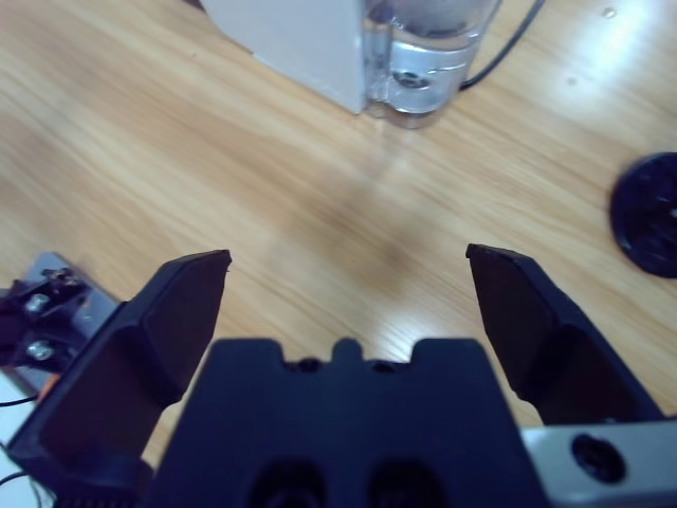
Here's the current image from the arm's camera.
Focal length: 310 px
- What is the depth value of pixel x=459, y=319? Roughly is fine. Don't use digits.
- Twenty-seven centimetres
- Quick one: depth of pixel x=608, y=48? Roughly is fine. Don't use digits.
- Twenty-eight centimetres
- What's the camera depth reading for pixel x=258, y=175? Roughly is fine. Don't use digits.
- Thirty centimetres
